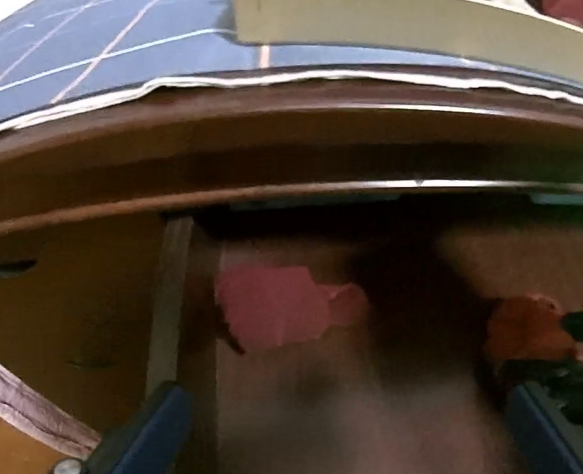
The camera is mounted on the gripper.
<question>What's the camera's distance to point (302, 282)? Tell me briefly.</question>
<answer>From the viewpoint of this photo, point (302, 282) is 8.3 inches away.</answer>
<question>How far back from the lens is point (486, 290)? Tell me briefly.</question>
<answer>From the viewpoint of this photo, point (486, 290) is 9.2 inches away.</answer>
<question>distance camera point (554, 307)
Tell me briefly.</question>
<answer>Point (554, 307) appears at a camera distance of 7.1 inches.</answer>
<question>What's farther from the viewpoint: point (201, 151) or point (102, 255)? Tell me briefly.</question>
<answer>Comparing point (102, 255) and point (201, 151), the more distant object is point (102, 255).</answer>
